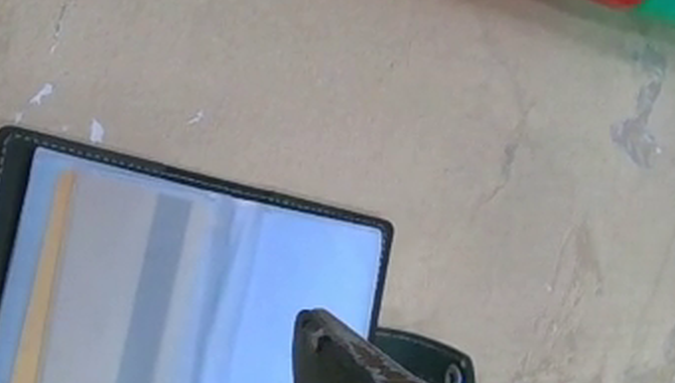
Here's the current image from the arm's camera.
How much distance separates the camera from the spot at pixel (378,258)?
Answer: The spot at pixel (378,258) sits about 32.7 cm away.
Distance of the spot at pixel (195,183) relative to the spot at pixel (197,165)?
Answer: I get 1.1 cm.
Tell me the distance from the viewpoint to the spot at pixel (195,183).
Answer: Its depth is about 28.2 cm.
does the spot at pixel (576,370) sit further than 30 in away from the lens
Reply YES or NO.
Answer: NO
